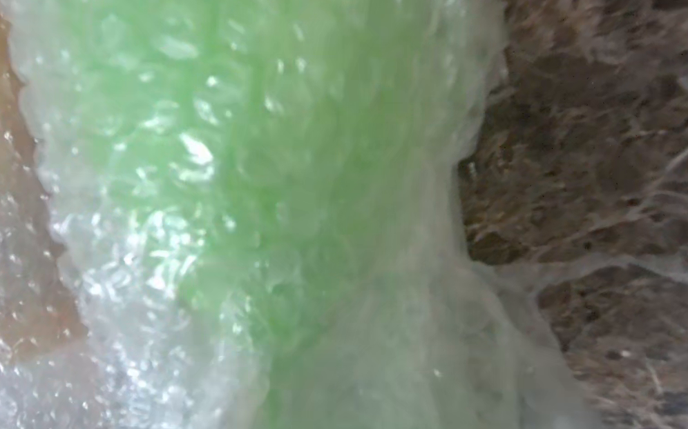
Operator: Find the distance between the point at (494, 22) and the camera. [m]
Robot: Around 0.126 metres.
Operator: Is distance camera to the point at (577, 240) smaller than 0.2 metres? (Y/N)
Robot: Y.
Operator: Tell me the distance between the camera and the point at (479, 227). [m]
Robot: Around 0.134 metres.
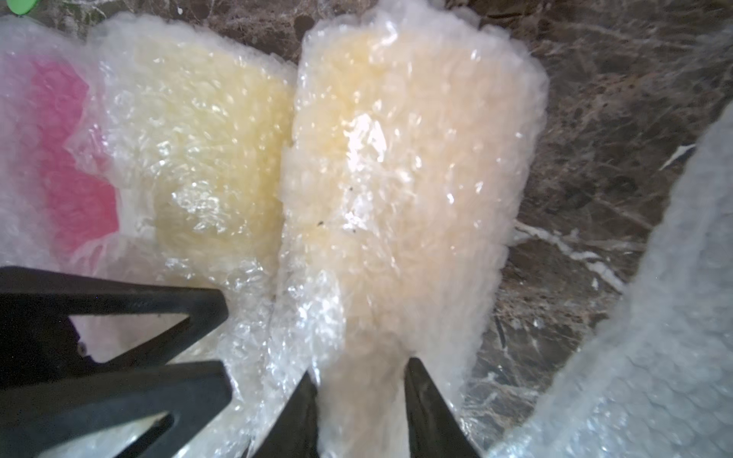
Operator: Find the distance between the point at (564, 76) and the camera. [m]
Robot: Around 0.134 metres.
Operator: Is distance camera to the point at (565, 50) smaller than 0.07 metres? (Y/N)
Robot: N.
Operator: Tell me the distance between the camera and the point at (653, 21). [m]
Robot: Around 0.123 metres.
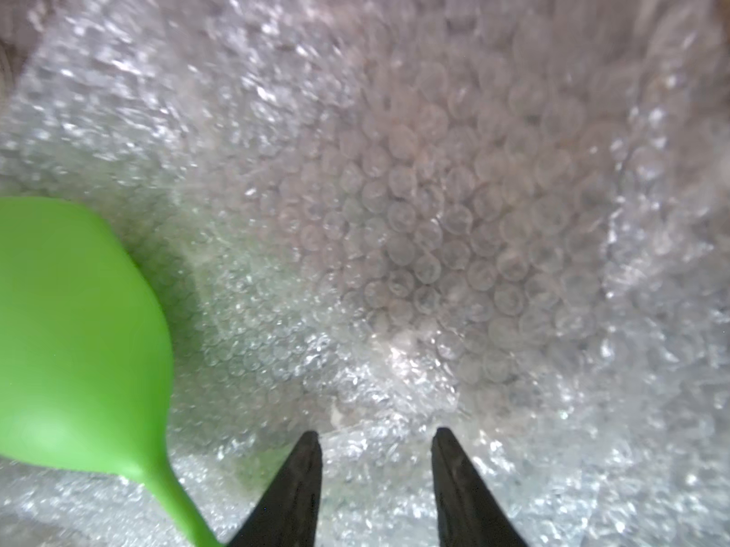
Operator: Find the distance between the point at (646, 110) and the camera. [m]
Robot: Around 0.085 metres.
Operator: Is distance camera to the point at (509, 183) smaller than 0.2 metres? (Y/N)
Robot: Y.
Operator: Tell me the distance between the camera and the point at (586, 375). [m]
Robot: Around 0.102 metres.
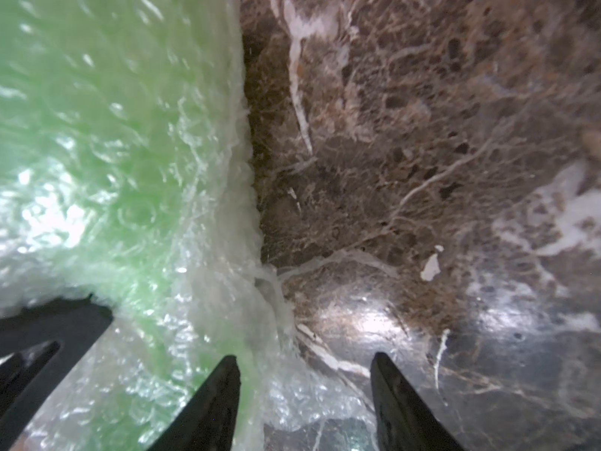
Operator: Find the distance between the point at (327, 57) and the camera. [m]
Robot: Around 0.101 metres.
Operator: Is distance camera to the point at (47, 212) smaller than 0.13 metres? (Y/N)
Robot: Y.
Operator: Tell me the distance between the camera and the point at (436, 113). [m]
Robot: Around 0.090 metres.
